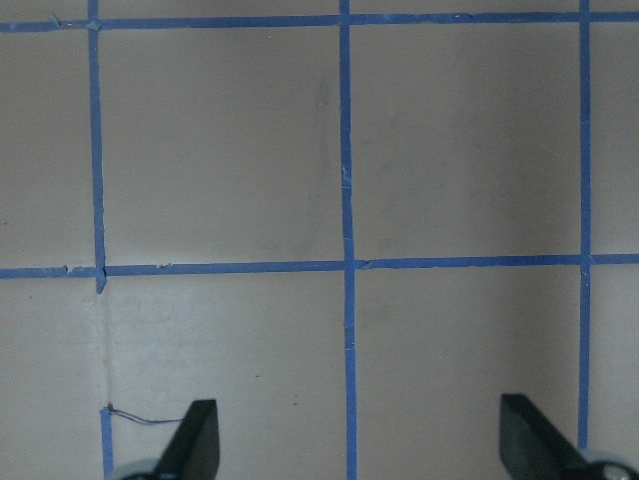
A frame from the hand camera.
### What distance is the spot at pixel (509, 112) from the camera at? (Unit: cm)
about 45.8 centimeters

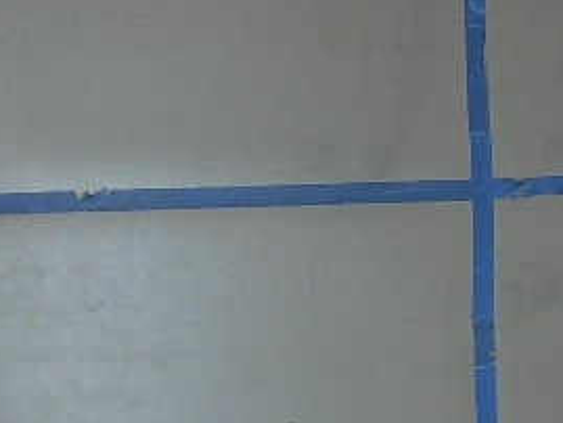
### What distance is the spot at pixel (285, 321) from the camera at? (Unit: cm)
about 47.3 centimeters

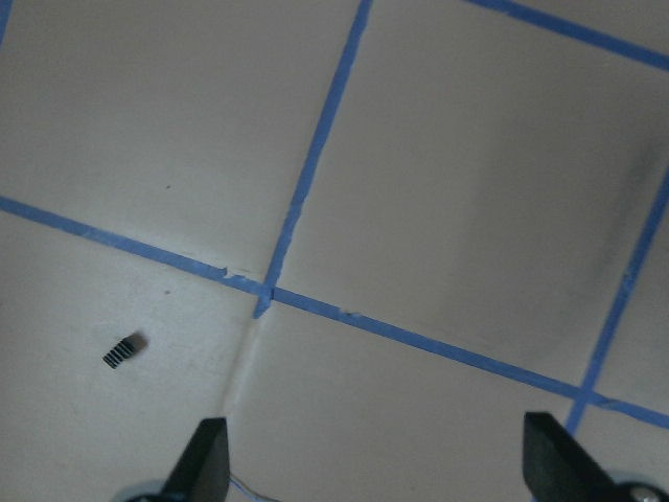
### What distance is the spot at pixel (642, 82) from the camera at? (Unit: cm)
about 33.6 centimeters

